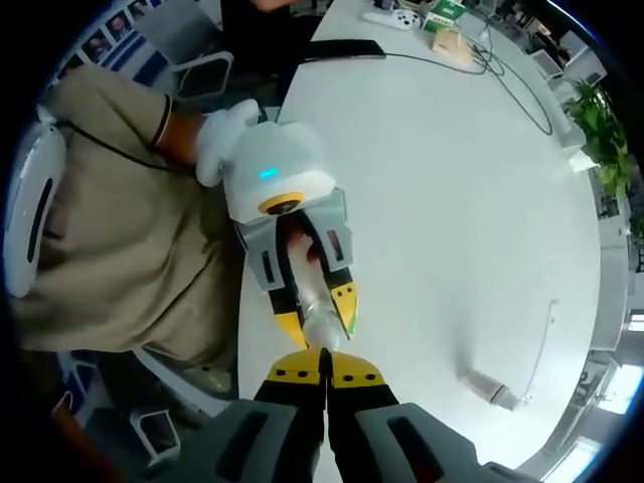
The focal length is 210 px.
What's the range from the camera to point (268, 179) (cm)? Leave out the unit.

9.9

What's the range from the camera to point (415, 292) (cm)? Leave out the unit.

23.5

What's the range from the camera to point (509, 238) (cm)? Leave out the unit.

25.5

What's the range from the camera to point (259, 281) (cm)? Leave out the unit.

17.3

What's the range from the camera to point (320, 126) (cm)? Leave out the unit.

24.8

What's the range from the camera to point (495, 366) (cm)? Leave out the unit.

23.3

